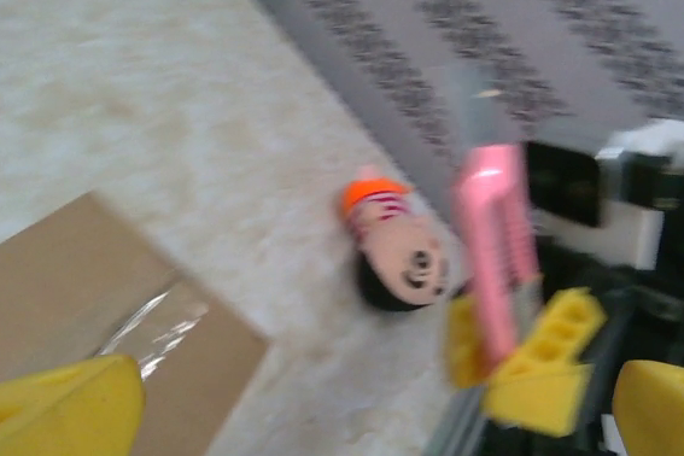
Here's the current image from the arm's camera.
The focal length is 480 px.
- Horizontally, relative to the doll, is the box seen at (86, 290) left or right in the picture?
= left
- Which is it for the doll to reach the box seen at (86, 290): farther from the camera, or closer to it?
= closer
